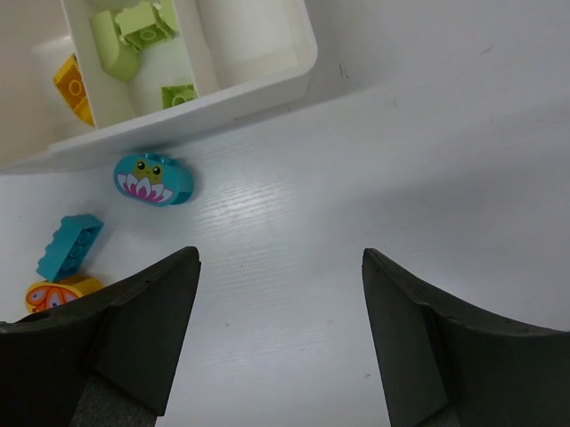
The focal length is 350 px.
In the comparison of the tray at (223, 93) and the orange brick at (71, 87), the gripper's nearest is the tray.
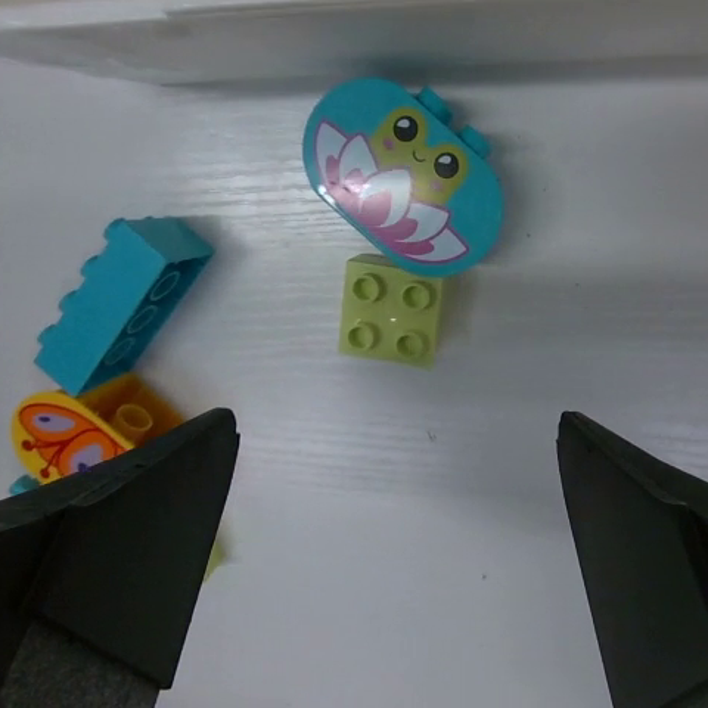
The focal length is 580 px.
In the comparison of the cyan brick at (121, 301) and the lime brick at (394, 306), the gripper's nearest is the lime brick.
